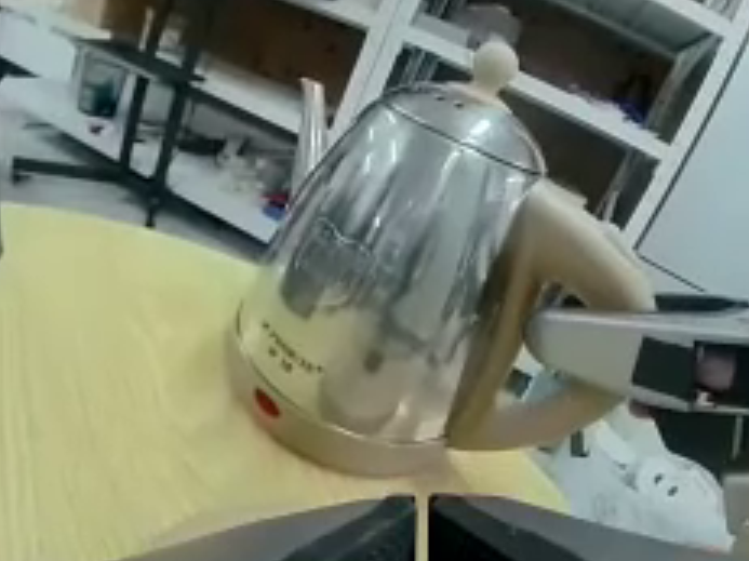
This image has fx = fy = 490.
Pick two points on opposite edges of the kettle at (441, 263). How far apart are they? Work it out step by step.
Actual size ≈ 18.8 cm
Endpoints: (236, 317), (597, 222)
Size in pixels = √((597 − 236)² + (317 − 222)²) = 373 px
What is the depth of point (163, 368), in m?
0.249
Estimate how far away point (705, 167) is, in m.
1.398
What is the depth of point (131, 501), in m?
0.175
